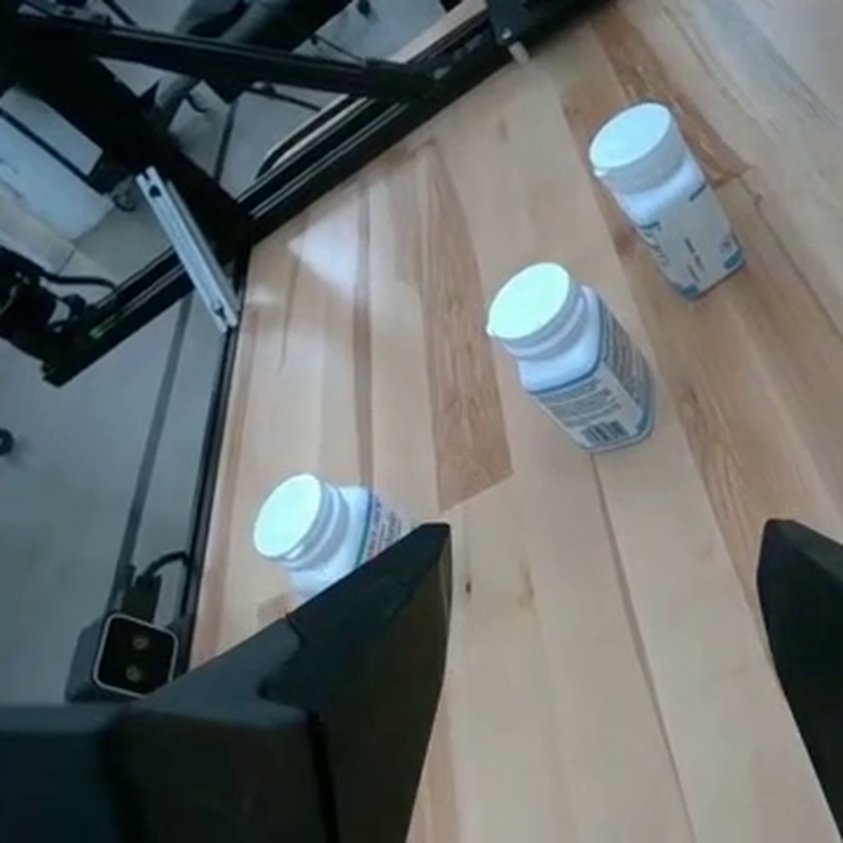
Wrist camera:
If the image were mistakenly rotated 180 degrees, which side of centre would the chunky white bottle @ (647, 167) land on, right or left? left
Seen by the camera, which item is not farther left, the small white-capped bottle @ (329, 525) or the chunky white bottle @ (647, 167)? the chunky white bottle
